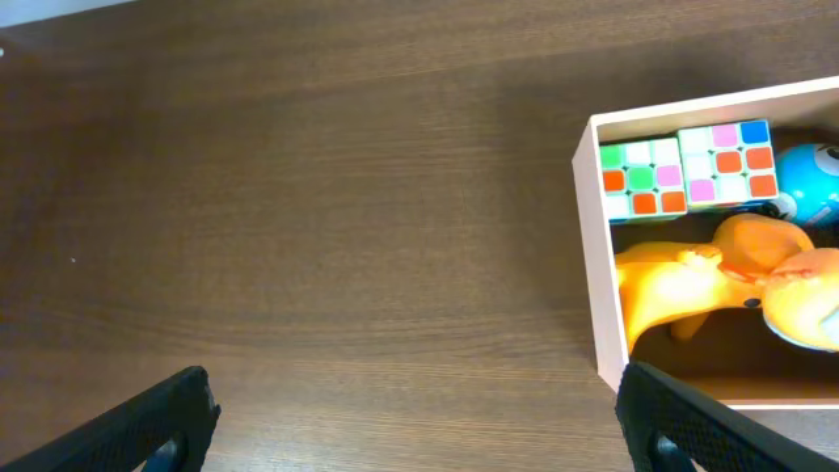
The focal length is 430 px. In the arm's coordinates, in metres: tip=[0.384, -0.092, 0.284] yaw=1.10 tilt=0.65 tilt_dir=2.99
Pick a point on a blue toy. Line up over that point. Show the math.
Blue toy: pixel (805, 205)
Spot straight below the gripper: (493, 325)
Error right in the image ≈ 0.214 m
Error up in the image ≈ 0.088 m
Image right, in the arm's axes = (cos(yaw), sin(yaw)) = (cos(1.10), sin(1.10)) = (0.454, 0.891)
Image up, in the arm's axes = (-sin(yaw), cos(yaw)) = (-0.891, 0.454)
Move = error right × image right + error up × image up = 0.214 × (0.454, 0.891) + 0.088 × (-0.891, 0.454) = (0.019, 0.231) m
Goal = tip + move = (0.384, -0.092) + (0.019, 0.231) = (0.403, 0.139) m
Distance to move = √(0.019² + 0.231²) = 0.232 m
Already lined up (within 0.02 m)? 0.232 ≥ 0.02, so no
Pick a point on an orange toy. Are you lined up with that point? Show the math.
Orange toy: pixel (683, 281)
Spot straight below the gripper: (493, 325)
Error right in the image ≈ 0.133 m
Error up in the image ≈ 0.035 m
Image right, in the arm's axes = (cos(yaw), sin(yaw)) = (cos(1.10), sin(1.10)) = (0.454, 0.891)
Image up, in the arm's axes = (-sin(yaw), cos(yaw)) = (-0.891, 0.454)
Move = error right × image right + error up × image up = 0.133 × (0.454, 0.891) + 0.035 × (-0.891, 0.454) = (0.029, 0.134) m
Goal = tip + move = (0.384, -0.092) + (0.029, 0.134) = (0.413, 0.042) m
Distance to move = √(0.029² + 0.134²) = 0.137 m
Lined up (within 0.02 m)? 0.137 ≥ 0.02, so no
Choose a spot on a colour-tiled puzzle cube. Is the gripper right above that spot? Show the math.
Colour-tiled puzzle cube: pixel (643, 164)
Spot straight below the gripper: (493, 325)
Error right in the image ≈ 0.114 m
Error up in the image ≈ 0.121 m
Image right, in the arm's axes = (cos(yaw), sin(yaw)) = (cos(1.10), sin(1.10)) = (0.454, 0.891)
Image up, in the arm's axes = (-sin(yaw), cos(yaw)) = (-0.891, 0.454)
Move = error right × image right + error up × image up = 0.114 × (0.454, 0.891) + 0.121 × (-0.891, 0.454) = (-0.056, 0.157) m
Goal = tip + move = (0.384, -0.092) + (-0.056, 0.157) = (0.328, 0.065) m
Distance to move = √((-0.056)² + 0.157²) = 0.167 m
Lined up (within 0.02 m)? 0.167 ≥ 0.02, so no
